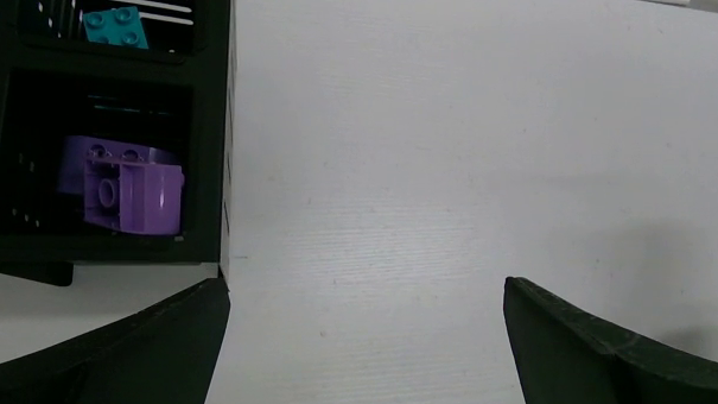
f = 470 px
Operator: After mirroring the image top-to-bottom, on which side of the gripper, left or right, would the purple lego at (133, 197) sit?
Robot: Left
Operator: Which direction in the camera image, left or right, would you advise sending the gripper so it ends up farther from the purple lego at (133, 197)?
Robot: Right
